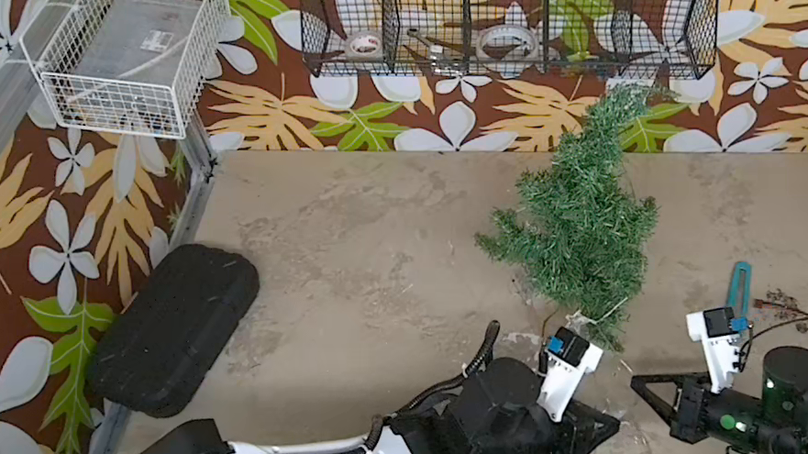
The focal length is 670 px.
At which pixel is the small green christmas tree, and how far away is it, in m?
(578, 229), 0.790 m
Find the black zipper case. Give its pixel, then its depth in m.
(182, 311), 0.956 m
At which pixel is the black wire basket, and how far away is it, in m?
(490, 1), 0.987 m
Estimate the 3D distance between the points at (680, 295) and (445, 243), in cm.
38.5
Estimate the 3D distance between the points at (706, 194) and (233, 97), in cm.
84.6
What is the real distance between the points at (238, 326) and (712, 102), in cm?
87.1
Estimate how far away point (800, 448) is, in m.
0.644
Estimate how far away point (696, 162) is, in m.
1.233
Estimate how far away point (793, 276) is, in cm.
107.8
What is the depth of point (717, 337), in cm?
74.7
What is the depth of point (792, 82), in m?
1.148
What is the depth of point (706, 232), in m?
1.134
